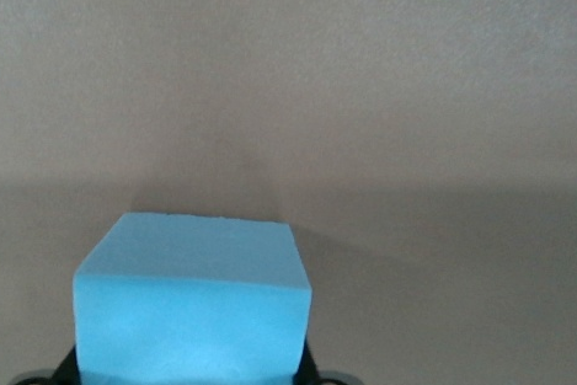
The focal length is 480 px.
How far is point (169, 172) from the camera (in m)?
0.171
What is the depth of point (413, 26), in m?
0.163
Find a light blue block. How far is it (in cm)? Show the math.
Pixel: (193, 305)
Edge pixels: (76, 342), (303, 342)
Apparent size = 303 - 76 = 227 px
Actual size: about 5.7 cm
Distance from the camera = focal length * actual size / apparent size = 480 * 5.7 / 227 = 12.1 cm
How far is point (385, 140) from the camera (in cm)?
16.9
